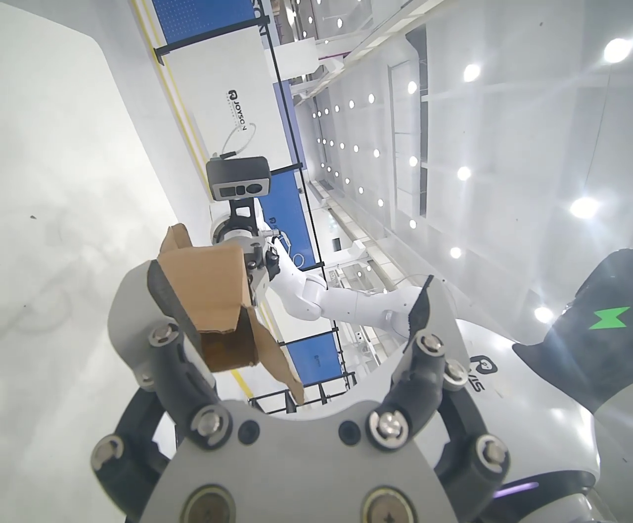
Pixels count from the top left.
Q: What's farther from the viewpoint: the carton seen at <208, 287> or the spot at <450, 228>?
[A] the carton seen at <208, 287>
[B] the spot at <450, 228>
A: [B] the spot at <450, 228>
